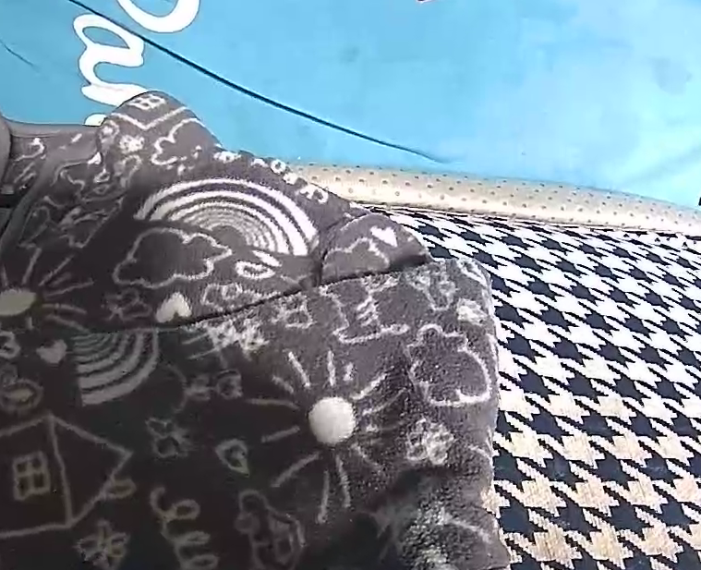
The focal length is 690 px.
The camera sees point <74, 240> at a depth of 28.0 centimeters.
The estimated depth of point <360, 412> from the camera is 23.0 centimeters.
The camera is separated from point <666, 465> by 26.4 centimeters.
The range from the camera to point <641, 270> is 38.3 centimeters.
